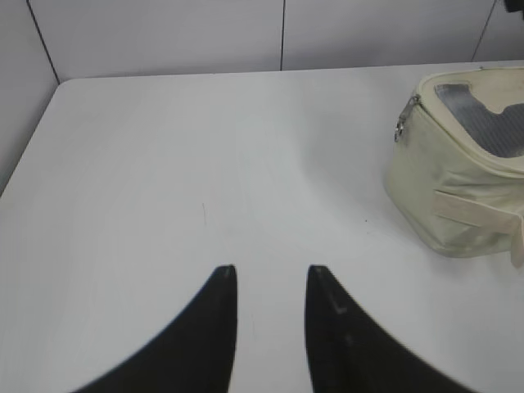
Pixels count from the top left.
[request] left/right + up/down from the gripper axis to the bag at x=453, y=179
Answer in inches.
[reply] 6.8 inches to the right, 2.2 inches down
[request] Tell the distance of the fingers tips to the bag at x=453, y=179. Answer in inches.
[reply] about 12.3 inches
